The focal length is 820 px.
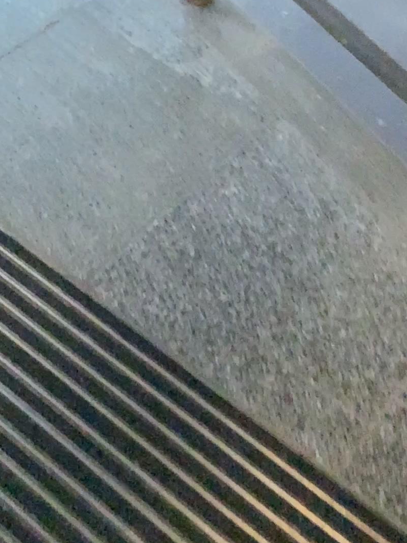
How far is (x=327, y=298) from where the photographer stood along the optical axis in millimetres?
1448

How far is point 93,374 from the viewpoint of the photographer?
133 cm

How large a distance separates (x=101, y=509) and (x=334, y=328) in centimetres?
50

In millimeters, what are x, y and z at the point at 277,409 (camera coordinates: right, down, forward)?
(119, 222, 1317)

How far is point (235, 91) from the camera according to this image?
69.1 inches

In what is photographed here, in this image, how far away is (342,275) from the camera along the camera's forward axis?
148cm

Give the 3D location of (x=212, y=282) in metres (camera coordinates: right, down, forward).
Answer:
(0.02, 0.02, 1.45)

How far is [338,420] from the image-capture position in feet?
4.31

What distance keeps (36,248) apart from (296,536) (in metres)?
0.67

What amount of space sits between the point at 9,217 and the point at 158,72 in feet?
1.65

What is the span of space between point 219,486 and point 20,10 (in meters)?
1.19

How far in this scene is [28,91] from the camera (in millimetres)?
1707

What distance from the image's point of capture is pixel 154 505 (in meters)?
1.21

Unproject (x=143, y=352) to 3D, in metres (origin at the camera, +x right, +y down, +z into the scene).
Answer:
(-0.10, 0.13, 1.36)

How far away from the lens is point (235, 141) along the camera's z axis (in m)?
1.67

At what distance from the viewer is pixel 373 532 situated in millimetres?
1205
